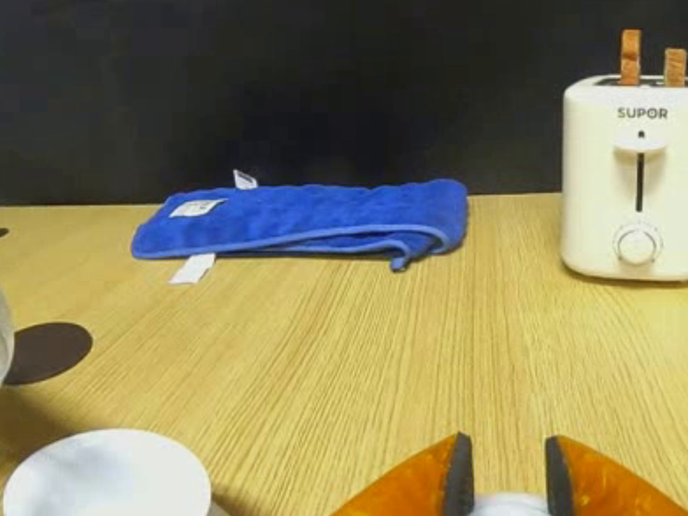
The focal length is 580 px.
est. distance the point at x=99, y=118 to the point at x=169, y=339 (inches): 18.6
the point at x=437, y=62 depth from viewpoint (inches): 22.8
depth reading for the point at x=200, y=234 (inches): 22.4
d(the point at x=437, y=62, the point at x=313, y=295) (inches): 12.9
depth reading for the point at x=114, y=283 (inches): 20.3
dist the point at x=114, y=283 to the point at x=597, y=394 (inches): 17.1
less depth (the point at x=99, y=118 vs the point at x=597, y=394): point at x=597, y=394
